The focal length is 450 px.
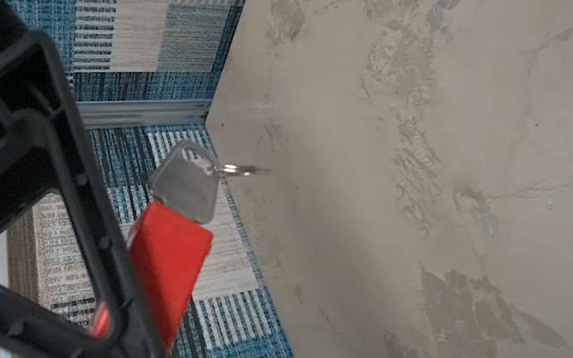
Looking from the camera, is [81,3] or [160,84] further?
[160,84]

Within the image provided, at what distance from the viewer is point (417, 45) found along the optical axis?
1.388 feet

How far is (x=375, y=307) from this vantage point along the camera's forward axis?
49.3 centimetres

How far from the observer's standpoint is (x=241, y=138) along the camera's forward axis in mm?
723

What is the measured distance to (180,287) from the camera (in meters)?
0.12

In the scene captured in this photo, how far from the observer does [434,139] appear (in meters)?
0.41

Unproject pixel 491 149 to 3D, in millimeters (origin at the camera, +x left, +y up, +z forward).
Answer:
(-149, 21, 374)

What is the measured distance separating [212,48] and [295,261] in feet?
1.31

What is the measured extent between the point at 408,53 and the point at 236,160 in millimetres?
371

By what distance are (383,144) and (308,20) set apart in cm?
18.6

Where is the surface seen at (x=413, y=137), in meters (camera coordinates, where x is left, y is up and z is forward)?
(-0.109, 0.036, 0.436)

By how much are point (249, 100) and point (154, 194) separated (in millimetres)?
572

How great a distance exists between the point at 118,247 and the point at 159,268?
15 millimetres

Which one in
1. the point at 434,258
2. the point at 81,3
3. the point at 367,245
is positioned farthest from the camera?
the point at 81,3

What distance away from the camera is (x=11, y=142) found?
95 millimetres

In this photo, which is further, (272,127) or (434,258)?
(272,127)

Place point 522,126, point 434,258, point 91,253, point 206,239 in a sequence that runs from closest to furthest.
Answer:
point 91,253, point 206,239, point 522,126, point 434,258

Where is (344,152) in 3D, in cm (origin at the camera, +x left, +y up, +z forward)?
(-5.8, 2.8, 51.6)

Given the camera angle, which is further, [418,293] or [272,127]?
[272,127]

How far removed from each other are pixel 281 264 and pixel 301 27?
0.984ft

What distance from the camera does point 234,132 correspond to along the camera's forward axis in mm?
739

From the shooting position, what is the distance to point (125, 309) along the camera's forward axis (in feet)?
0.35

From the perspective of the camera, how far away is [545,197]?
345 millimetres
